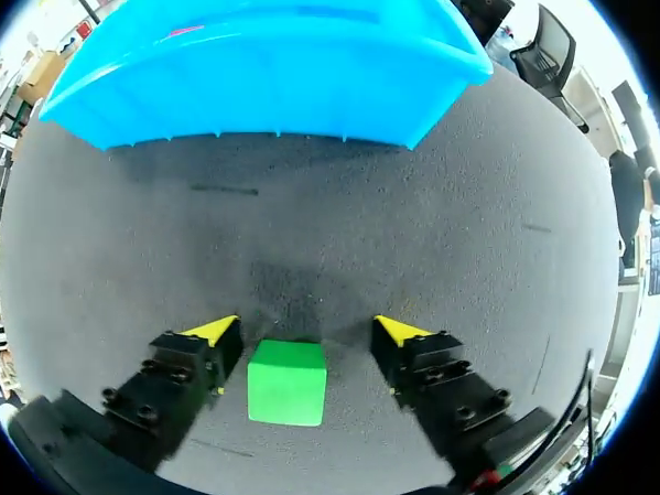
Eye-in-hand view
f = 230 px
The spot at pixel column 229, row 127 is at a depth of 99 millimetres.
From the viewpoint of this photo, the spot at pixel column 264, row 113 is 88 millimetres away.
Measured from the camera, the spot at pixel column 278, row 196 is 103 millimetres away.
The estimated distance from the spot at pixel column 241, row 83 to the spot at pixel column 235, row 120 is 30 millimetres.
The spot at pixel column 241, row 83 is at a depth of 66 millimetres.
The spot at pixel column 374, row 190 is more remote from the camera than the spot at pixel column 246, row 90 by 35 millimetres.
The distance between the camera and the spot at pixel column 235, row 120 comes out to 93 millimetres.
